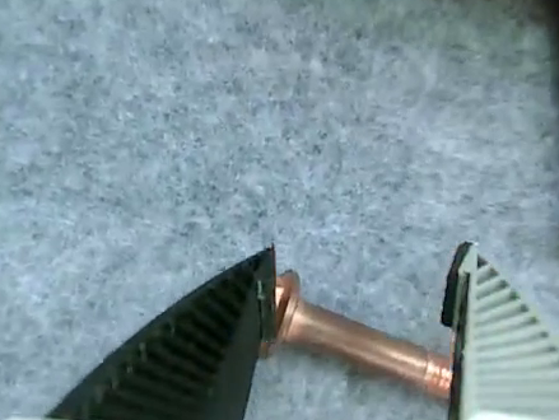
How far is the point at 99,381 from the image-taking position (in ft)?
0.290

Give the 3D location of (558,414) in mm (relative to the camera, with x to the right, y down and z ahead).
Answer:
(38, 28, 81)

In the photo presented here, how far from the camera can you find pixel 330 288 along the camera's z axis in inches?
5.24

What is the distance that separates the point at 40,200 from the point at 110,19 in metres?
0.041

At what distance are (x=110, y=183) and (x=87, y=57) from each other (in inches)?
1.05

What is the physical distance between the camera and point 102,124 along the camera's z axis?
121 millimetres

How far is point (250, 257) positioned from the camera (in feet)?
0.405

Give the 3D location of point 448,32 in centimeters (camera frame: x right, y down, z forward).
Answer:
(3.6, -3.8, 12.0)

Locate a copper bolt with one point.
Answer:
(358, 344)

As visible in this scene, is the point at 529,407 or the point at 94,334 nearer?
the point at 529,407

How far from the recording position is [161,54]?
118 mm

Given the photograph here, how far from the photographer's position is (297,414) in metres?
0.140

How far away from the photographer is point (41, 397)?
0.448 feet

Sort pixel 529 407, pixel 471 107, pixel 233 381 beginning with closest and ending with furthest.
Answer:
pixel 529 407
pixel 233 381
pixel 471 107

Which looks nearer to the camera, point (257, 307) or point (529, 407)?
point (529, 407)

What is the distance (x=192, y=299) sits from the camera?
109 millimetres

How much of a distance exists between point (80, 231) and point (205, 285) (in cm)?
3.4

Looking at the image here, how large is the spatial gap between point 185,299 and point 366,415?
60 millimetres
